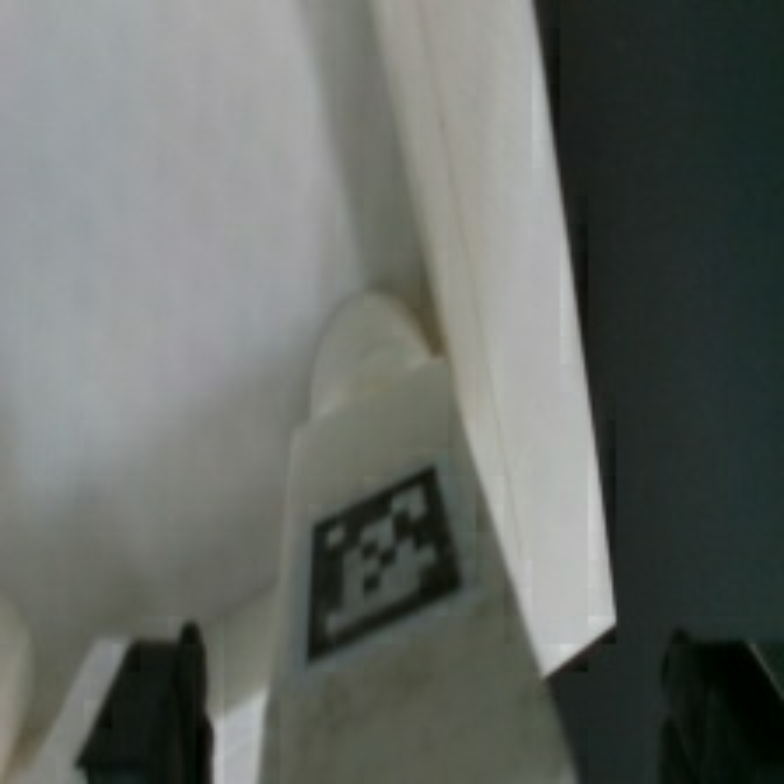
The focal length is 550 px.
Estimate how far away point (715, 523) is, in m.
0.171
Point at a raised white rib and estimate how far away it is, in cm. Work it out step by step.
Pixel: (491, 316)
Edge pixels: (446, 340), (577, 313)
Apparent size = √((577 - 446)² + (340 - 313)²) = 134 px
Actual size ≈ 2.9 cm
Depth = focal length × actual size / apparent size = 550 × 2.9 / 134 = 11.9 cm
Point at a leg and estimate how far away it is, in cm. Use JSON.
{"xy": [379, 561], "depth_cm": 7.8}
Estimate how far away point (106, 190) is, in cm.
12.6
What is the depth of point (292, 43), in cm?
12.6
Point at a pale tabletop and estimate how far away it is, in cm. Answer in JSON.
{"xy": [141, 316], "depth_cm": 13.3}
